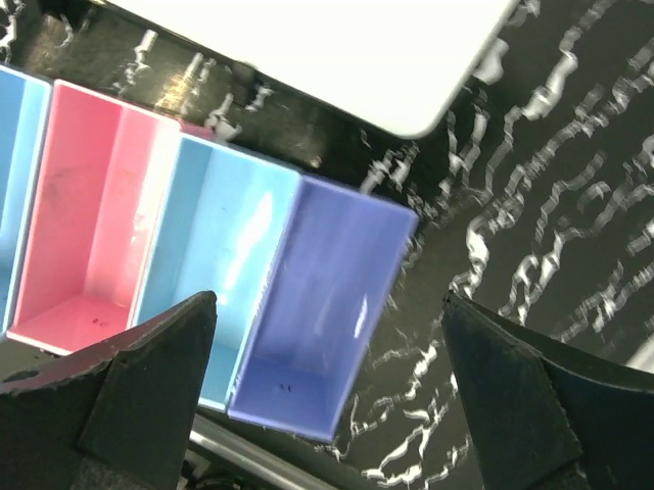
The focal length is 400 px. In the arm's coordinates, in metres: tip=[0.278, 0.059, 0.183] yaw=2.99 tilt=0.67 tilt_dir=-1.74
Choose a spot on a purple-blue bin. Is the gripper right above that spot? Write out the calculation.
Purple-blue bin: at (341, 254)
Going straight down, the gripper lands at: (326, 231)
Gap right in the image ≈ 0.012 m
Gap up in the image ≈ -0.019 m
Image right, in the arm's axes = (cos(yaw), sin(yaw)) = (cos(2.99), sin(2.99)) = (-0.989, 0.151)
Image up, in the arm's axes = (-sin(yaw), cos(yaw)) = (-0.151, -0.989)
Move = gap right * image right + gap up * image up = 0.012 * (-0.989, 0.151) + (-0.019) * (-0.151, -0.989) = (-0.009, 0.021) m
Target = tip + move = (0.278, 0.059) + (-0.009, 0.021) = (0.269, 0.080) m
Length of the move = sqrt((-0.009)^2 + 0.021^2) = 0.023 m
Lined up (within 0.02 m)? 0.023 >= 0.02, so no
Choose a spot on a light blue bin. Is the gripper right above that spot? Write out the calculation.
Light blue bin: at (230, 201)
Going straight down, the gripper lands at: (326, 231)
Gap right in the image ≈ -0.073 m
Gap up in the image ≈ 0.024 m
Image right, in the arm's axes = (cos(yaw), sin(yaw)) = (cos(2.99), sin(2.99)) = (-0.989, 0.151)
Image up, in the arm's axes = (-sin(yaw), cos(yaw)) = (-0.151, -0.989)
Move = gap right * image right + gap up * image up = -0.073 * (-0.989, 0.151) + 0.024 * (-0.151, -0.989) = (0.069, -0.035) m
Target = tip + move = (0.278, 0.059) + (0.069, -0.035) = (0.347, 0.024) m
Length of the move = sqrt(0.069^2 + (-0.035)^2) = 0.077 m
Lined up (within 0.02 m)? 0.077 >= 0.02, so no
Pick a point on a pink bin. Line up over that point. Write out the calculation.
Pink bin: at (109, 150)
Going straight down, the gripper lands at: (326, 231)
Gap right in the image ≈ -0.159 m
Gap up in the image ≈ 0.064 m
Image right, in the arm's axes = (cos(yaw), sin(yaw)) = (cos(2.99), sin(2.99)) = (-0.989, 0.151)
Image up, in the arm's axes = (-sin(yaw), cos(yaw)) = (-0.151, -0.989)
Move = gap right * image right + gap up * image up = -0.159 * (-0.989, 0.151) + 0.064 * (-0.151, -0.989) = (0.148, -0.087) m
Target = tip + move = (0.278, 0.059) + (0.148, -0.087) = (0.426, -0.028) m
Length of the move = sqrt(0.148^2 + (-0.087)^2) = 0.172 m
Lined up before moving (within 0.02 m)? 0.172 >= 0.02, so no
